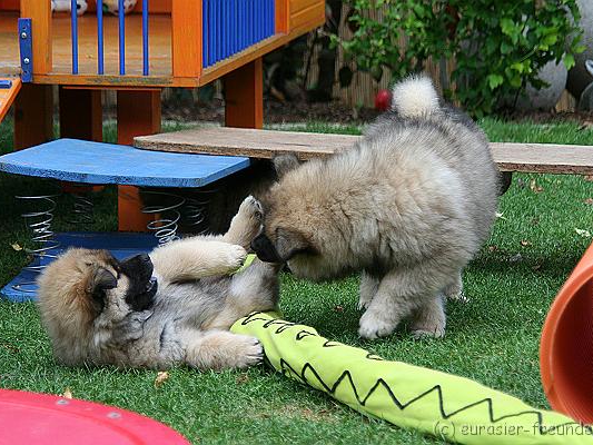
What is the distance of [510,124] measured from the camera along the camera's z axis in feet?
30.9

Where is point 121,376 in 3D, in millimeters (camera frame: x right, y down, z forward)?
(-687, 606, 4192)

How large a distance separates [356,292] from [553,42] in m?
4.56

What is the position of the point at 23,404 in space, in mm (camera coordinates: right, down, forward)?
(-903, 602, 3525)

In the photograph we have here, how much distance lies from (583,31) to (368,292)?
5642 millimetres

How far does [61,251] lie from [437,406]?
312cm

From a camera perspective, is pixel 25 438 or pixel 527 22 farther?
pixel 527 22

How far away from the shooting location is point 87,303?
405cm

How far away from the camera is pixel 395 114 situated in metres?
5.44

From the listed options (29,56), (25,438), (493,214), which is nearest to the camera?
(25,438)

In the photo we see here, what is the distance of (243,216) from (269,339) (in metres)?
0.70

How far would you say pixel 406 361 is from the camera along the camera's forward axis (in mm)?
4298

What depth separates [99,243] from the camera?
19.8ft

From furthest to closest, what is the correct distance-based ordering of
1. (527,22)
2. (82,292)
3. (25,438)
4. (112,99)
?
(112,99) → (527,22) → (82,292) → (25,438)

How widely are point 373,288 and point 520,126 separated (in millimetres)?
4624

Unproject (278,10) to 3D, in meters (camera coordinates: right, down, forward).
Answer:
(-0.14, -1.69, 8.53)

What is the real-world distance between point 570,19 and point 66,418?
336 inches

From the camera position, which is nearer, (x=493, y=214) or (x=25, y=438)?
(x=25, y=438)

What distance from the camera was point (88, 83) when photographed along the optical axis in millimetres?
6140

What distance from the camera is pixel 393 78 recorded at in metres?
10.4

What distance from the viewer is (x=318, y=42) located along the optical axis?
1203 cm

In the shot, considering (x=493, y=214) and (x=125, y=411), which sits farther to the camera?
(x=493, y=214)

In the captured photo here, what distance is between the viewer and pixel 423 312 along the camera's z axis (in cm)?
465
